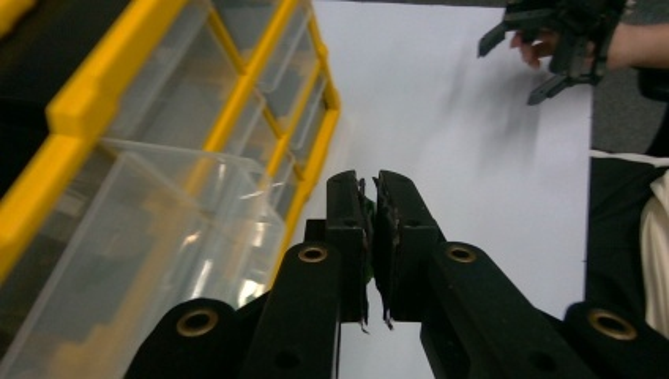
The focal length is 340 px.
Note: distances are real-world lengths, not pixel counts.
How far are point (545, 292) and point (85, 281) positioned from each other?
412 millimetres

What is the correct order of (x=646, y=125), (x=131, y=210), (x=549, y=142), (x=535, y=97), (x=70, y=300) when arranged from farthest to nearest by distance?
(x=646, y=125) → (x=549, y=142) → (x=535, y=97) → (x=131, y=210) → (x=70, y=300)

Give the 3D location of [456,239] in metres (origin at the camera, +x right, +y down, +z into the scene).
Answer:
(0.147, 0.059, 0.412)

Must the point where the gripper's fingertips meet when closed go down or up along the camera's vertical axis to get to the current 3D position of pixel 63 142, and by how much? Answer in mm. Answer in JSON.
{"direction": "up", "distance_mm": 30}

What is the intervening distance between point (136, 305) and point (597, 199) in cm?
52.6

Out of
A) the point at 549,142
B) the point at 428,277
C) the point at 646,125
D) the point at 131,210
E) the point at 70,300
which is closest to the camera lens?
the point at 428,277

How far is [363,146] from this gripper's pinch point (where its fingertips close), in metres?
0.39

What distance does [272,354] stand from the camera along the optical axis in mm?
49

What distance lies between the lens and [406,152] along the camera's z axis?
0.48m

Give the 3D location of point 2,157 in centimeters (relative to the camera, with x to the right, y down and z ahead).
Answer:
(-16.5, -1.6, 16.9)

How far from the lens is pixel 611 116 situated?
119.3cm

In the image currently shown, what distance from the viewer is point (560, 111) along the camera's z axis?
464mm

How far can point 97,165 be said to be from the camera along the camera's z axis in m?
0.18

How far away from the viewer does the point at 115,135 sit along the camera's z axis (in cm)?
18.2

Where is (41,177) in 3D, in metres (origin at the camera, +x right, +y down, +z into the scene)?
(-0.134, -0.006, 0.156)

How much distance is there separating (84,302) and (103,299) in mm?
10

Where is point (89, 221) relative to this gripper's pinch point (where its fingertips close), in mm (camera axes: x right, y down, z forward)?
(-125, 8, 46)

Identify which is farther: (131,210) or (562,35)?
(562,35)

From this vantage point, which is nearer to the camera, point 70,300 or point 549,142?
point 70,300

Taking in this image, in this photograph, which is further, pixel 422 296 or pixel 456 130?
pixel 456 130

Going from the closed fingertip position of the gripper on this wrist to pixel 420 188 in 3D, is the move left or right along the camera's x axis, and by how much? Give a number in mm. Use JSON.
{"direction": "right", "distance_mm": 103}

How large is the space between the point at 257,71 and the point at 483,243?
314 mm

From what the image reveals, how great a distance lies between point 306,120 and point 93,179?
25.4 centimetres

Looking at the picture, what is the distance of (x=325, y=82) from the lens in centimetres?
43.8

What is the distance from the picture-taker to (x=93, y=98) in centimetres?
16.5

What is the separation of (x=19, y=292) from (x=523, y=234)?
1.451ft

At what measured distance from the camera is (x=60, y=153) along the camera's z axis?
0.16 metres
